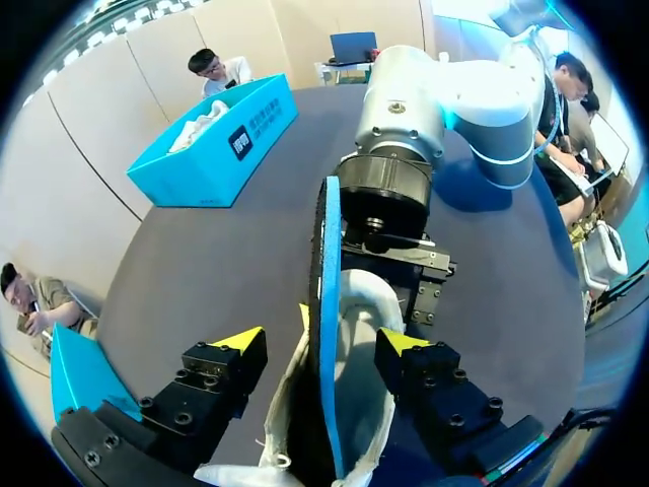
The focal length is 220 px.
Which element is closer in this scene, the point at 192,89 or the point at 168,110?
the point at 168,110

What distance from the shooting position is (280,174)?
1.247ft

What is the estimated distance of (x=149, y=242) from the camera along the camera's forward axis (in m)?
0.370

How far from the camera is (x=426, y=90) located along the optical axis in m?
0.164

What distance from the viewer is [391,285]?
23.2 cm

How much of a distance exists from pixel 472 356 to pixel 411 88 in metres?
0.292

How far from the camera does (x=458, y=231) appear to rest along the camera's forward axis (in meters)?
0.249

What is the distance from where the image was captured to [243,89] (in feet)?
1.525

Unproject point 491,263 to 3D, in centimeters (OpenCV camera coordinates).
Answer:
(21.9, 1.9, 21.5)

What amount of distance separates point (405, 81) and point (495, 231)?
233mm

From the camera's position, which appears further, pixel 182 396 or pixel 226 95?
pixel 226 95

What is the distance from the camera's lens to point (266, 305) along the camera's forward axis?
24.9 cm

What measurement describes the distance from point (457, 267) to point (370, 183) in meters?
0.184

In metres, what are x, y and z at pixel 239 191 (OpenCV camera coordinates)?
(-0.156, -0.108, 0.374)

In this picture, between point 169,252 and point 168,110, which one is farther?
point 168,110

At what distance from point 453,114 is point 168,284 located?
1.565 feet

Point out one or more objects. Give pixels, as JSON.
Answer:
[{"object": "insole", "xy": [328, 303]}]

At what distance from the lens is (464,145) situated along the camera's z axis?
34.1cm
